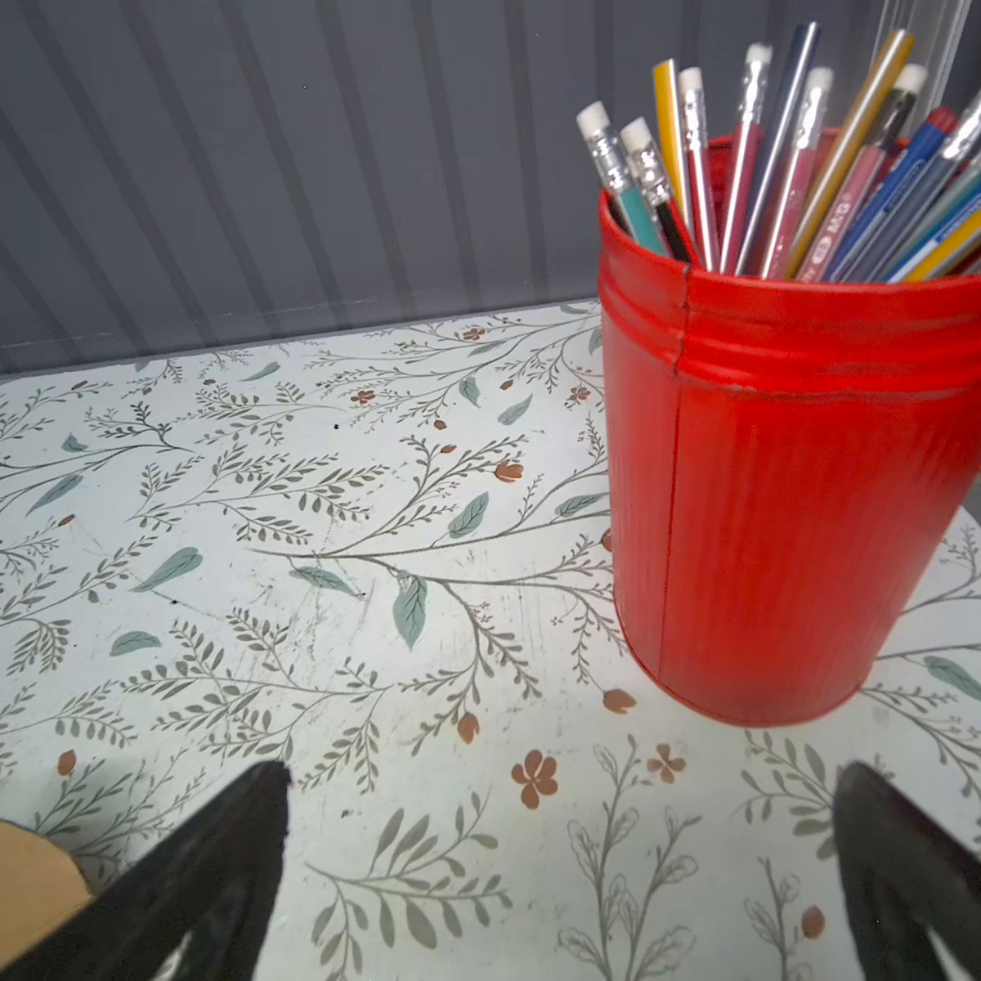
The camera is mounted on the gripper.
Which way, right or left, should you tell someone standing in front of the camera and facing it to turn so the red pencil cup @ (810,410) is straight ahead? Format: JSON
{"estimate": "left"}
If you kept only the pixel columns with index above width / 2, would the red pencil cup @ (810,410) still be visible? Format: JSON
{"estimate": "yes"}
